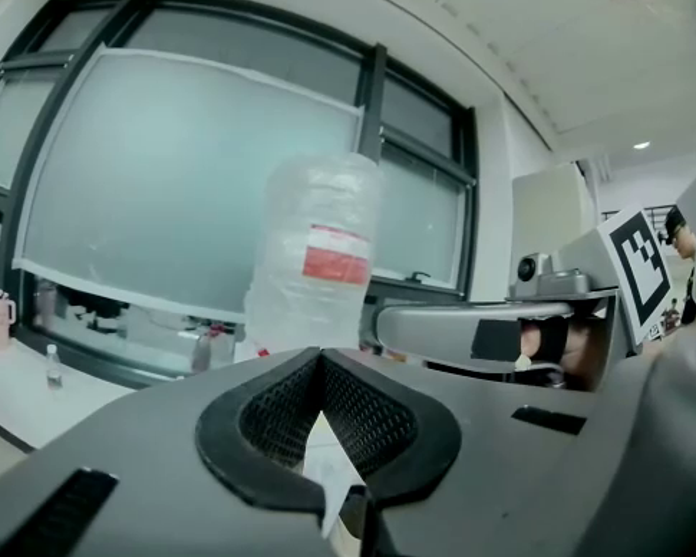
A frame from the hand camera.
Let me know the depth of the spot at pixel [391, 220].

1133 mm

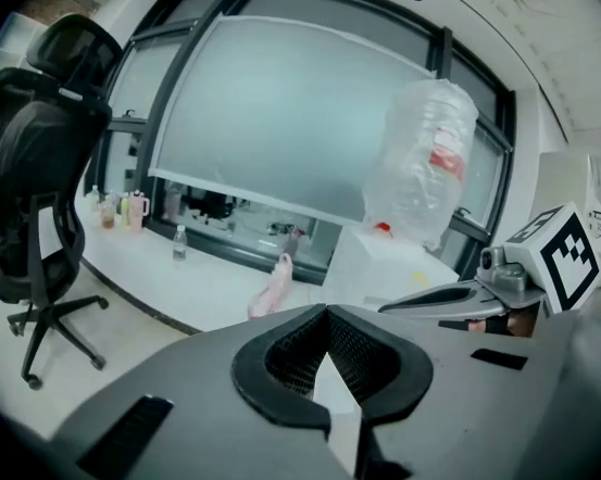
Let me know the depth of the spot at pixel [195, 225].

1124 mm

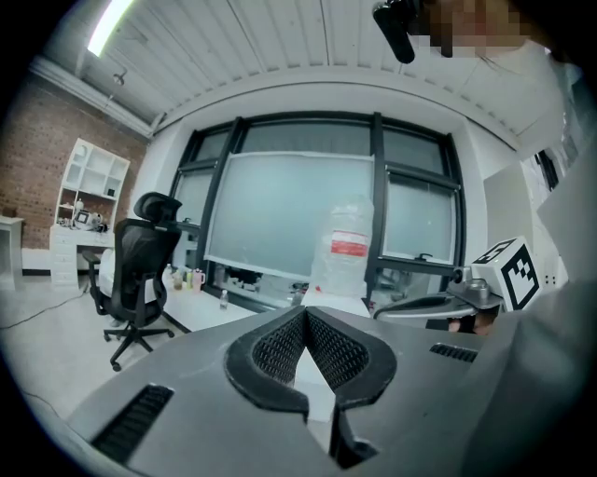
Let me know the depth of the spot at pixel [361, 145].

1212 mm

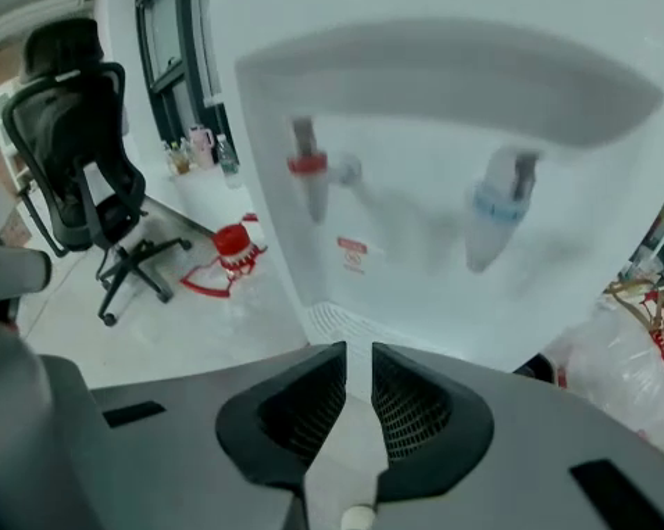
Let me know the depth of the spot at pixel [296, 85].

119 mm

